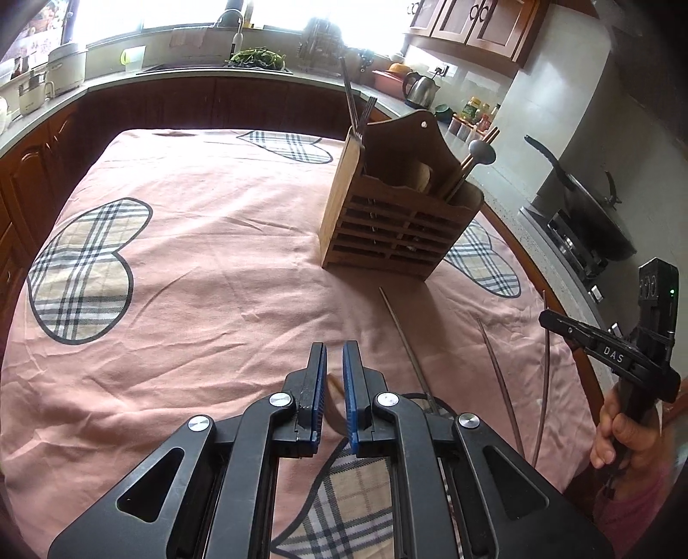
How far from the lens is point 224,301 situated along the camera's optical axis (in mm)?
233

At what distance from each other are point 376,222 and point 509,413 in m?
0.272

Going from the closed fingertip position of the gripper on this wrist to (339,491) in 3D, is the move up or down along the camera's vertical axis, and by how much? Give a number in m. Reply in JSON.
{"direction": "down", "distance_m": 0.124}

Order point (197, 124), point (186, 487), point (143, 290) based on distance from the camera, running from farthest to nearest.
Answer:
point (197, 124)
point (143, 290)
point (186, 487)

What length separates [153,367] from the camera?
17.0 cm

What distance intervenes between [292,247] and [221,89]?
114.8cm

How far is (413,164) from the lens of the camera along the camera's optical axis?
255 mm

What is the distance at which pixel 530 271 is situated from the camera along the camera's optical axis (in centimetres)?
45.4

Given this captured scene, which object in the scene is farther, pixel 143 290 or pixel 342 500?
pixel 143 290

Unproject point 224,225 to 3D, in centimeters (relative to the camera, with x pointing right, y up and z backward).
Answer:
(-12.7, 6.7, -29.2)

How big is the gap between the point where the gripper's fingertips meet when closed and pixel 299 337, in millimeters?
106

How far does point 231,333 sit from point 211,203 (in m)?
0.190

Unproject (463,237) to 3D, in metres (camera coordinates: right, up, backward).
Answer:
(0.243, 0.083, -0.441)

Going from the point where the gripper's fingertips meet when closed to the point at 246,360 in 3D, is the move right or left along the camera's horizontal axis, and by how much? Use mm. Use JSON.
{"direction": "left", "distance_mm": 69}

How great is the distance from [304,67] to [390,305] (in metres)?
1.623

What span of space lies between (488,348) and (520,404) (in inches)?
3.53

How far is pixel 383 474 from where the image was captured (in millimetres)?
173

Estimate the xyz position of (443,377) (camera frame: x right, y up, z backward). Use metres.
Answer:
(0.116, -0.099, -0.246)

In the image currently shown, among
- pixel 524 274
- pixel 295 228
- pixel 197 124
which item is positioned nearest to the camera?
pixel 295 228

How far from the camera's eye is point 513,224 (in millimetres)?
499

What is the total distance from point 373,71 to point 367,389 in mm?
1910

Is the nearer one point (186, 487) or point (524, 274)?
point (186, 487)

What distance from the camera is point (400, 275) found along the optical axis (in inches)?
12.81

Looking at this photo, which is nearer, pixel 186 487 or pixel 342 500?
pixel 186 487

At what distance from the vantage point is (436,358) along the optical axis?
25.9cm

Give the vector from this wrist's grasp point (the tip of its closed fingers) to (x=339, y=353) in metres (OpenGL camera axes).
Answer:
(0.008, -0.029, -0.102)

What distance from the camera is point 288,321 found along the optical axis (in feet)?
0.784
